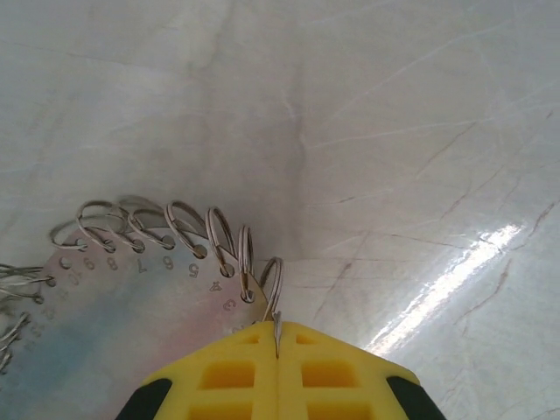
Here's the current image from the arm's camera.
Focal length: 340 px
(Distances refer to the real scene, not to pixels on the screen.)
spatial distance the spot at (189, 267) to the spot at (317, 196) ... 5 centimeters
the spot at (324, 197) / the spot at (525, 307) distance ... 8 centimeters
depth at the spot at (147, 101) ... 11 centimeters
